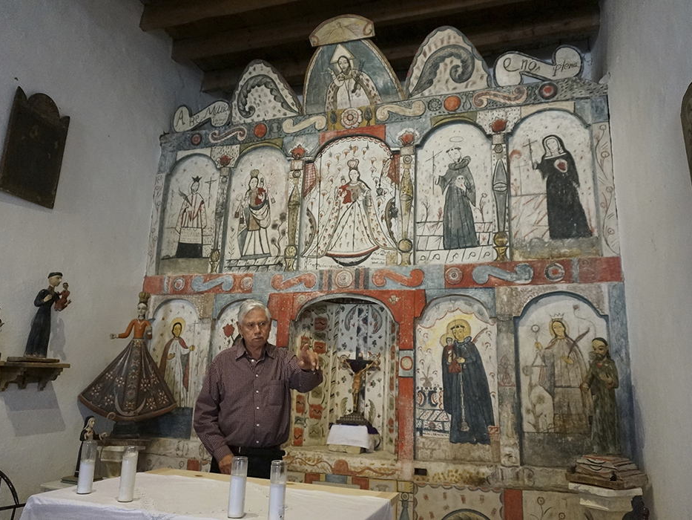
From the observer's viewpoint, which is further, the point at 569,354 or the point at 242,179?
the point at 242,179

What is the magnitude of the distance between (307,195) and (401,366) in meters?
2.27

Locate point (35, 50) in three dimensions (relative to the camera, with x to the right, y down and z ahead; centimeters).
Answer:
(-308, -208, 549)

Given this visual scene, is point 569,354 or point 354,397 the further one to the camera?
point 354,397

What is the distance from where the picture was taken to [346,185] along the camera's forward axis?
6297mm

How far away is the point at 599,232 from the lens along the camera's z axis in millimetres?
5306

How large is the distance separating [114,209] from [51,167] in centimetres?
98

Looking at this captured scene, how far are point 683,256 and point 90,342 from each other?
18.3 feet

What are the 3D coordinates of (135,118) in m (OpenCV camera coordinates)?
(-2.61, -1.75, 6.83)

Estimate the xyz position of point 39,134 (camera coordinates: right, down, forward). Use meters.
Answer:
(-3.02, -1.23, 5.44)

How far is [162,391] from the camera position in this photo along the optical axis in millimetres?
6000

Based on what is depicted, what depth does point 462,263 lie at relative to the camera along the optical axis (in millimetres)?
5623

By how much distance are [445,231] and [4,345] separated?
4374 millimetres

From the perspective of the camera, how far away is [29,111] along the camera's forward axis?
17.5 feet

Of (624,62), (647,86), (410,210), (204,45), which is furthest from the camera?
(204,45)

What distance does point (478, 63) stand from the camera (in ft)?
19.9

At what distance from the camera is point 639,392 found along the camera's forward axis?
4.58 meters

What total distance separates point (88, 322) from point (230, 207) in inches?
80.7

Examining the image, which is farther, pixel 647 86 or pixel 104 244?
pixel 104 244

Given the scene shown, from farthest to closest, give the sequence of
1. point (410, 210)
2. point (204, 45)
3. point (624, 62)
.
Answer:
point (204, 45), point (410, 210), point (624, 62)

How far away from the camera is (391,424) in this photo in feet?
20.0

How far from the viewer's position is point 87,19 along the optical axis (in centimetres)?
614

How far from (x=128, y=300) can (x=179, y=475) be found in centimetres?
355
